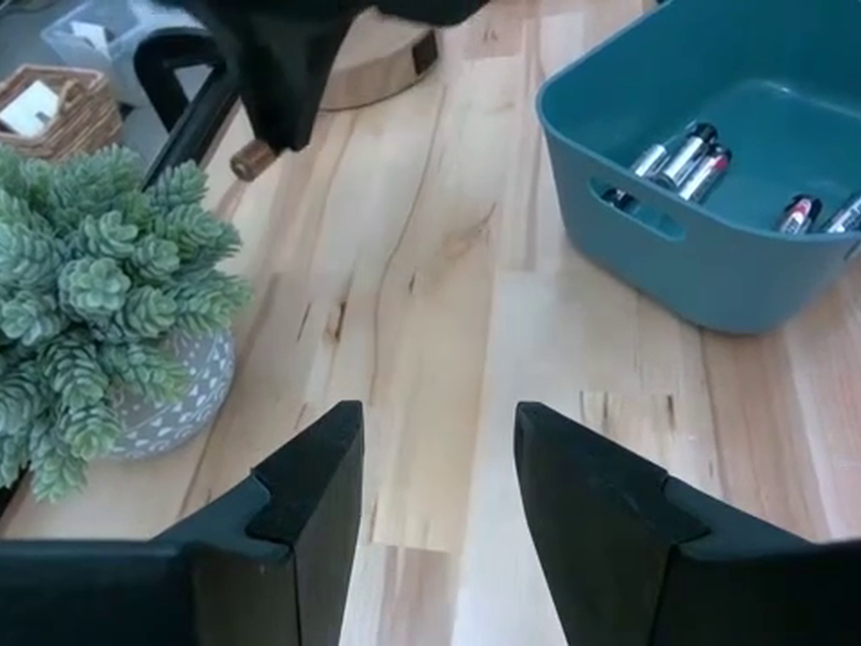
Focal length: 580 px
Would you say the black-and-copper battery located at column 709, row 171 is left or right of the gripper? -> right
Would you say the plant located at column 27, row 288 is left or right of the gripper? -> left
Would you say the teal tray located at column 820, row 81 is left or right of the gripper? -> right
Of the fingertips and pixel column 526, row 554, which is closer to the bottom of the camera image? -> pixel column 526, row 554
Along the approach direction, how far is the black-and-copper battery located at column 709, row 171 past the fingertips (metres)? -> 0.219
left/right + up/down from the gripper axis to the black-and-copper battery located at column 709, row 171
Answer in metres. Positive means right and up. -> (0.158, 0.029)
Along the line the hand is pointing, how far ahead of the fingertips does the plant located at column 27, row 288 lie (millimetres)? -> 82
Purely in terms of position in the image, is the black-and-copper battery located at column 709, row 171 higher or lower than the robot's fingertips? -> higher
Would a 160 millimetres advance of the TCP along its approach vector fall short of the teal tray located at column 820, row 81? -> yes
